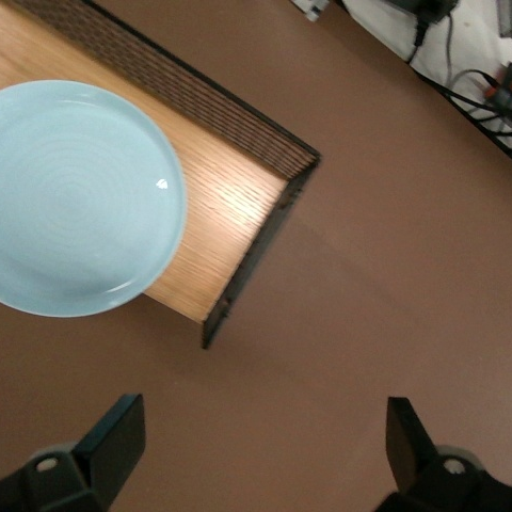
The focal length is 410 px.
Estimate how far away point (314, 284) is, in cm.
54.9
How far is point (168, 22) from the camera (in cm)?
50.0
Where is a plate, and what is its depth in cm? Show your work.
Position in the image: (70, 200)
Opposite edges: (69, 81), (69, 316)
Span in pixels = 316 - 81 = 235 px
Actual span ≈ 18.6 cm
Distance = focal length × actual span / span in pixels = 410 × 18.6 / 235 = 32.5 cm
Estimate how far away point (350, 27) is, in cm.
54.5
